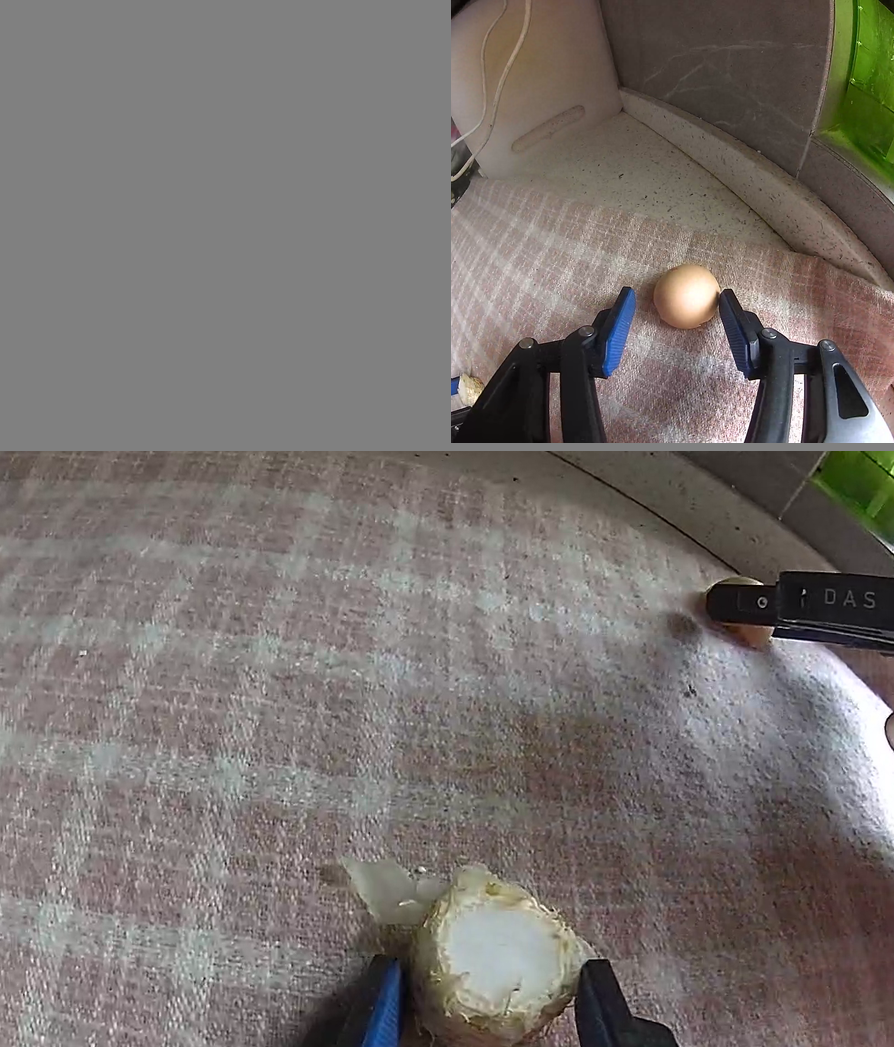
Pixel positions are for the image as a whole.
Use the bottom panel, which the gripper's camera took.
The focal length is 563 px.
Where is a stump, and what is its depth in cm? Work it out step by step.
Location: (491, 972)
Edges: (440, 1042), (538, 900)
Apparent size = sqrt((538 - 440)^2 + (1042 - 900)^2) = 173 px
Actual size ≈ 3.7 cm
Distance from the camera = focal length * actual size / apparent size = 563 * 3.7 / 173 = 12.0 cm
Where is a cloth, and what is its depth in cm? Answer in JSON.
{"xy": [120, 712], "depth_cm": 13.3}
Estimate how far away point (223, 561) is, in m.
0.173
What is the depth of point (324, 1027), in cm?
11.4
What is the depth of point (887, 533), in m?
0.273
